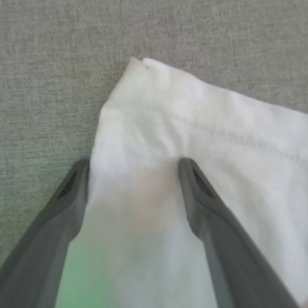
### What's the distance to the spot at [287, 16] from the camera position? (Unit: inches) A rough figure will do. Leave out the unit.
5

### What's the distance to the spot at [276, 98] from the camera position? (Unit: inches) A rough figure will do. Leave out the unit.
5

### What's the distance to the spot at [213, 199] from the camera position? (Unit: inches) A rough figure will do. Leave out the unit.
3

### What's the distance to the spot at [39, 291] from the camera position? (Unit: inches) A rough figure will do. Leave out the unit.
2

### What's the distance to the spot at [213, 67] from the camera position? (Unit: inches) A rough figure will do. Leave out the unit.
5

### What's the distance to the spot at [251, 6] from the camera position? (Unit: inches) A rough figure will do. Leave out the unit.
5

